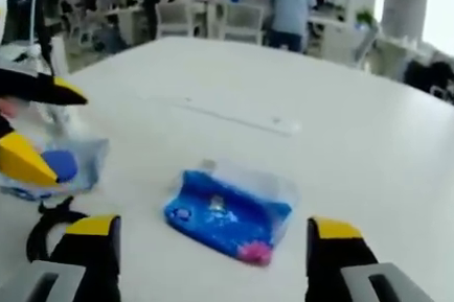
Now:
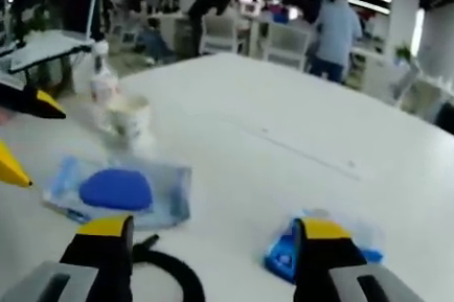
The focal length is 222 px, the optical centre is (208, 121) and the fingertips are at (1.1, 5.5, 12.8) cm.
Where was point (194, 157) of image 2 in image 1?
[117, 132]
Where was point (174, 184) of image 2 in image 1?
[92, 155]
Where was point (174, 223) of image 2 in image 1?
[90, 187]
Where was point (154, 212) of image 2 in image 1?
[76, 181]
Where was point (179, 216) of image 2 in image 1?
[93, 181]
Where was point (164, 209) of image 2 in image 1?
[84, 177]
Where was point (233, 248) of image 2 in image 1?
[139, 205]
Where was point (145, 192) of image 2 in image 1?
[72, 166]
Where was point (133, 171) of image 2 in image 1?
[64, 151]
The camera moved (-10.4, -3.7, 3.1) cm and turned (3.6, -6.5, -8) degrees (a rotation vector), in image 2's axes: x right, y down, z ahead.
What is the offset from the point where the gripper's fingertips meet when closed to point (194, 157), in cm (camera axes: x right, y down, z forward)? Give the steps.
Match in image 1: (117, 132)
Lens distortion: too large to triangulate
Depth by eye ≈ 37.5 cm
Right of the camera ≈ -2.5 cm
Down from the camera ≈ 6.2 cm
From the fingertips = (right, down, depth) − fingertips = (-2.5, 6.2, 37.5) − (1.1, 5.5, 12.8) = (-3.6, 0.7, 24.7) cm
Between the fingers? no
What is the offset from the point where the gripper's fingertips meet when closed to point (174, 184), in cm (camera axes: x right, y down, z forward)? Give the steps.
Match in image 1: (92, 155)
Lens distortion: too large to triangulate
Depth by eye ≈ 29.2 cm
Right of the camera ≈ -4.7 cm
Down from the camera ≈ 8.6 cm
From the fingertips = (right, down, depth) − fingertips = (-4.7, 8.6, 29.2) − (1.1, 5.5, 12.8) = (-5.8, 3.1, 16.4) cm
Between the fingers? no
